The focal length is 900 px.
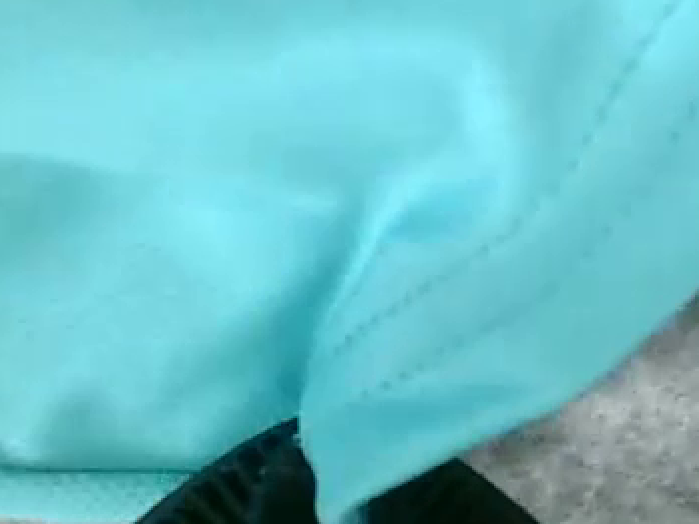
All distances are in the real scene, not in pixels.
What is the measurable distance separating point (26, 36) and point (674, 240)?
0.257 ft

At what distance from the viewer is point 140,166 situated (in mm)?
114

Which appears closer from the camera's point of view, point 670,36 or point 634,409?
point 670,36

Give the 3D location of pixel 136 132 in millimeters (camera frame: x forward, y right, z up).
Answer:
(111, -25, 15)

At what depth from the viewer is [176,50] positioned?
10.6cm

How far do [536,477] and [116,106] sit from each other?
8.1 centimetres

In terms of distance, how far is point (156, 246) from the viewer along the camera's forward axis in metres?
0.120

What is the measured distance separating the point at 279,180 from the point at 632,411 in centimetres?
6.1

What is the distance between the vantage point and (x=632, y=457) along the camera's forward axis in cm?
13.2

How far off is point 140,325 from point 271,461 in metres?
0.026

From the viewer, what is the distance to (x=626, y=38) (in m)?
0.100

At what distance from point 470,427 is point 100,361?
0.054 m

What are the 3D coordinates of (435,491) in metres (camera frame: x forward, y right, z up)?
(0.115, 0.011, -0.030)

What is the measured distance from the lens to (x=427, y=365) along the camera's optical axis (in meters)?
0.116

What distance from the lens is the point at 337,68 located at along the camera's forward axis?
0.105 metres

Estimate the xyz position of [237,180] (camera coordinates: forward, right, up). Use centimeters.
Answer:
(11.3, -1.4, 1.0)

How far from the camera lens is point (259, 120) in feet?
0.356

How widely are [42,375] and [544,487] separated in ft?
0.254

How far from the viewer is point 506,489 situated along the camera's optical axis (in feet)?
0.460
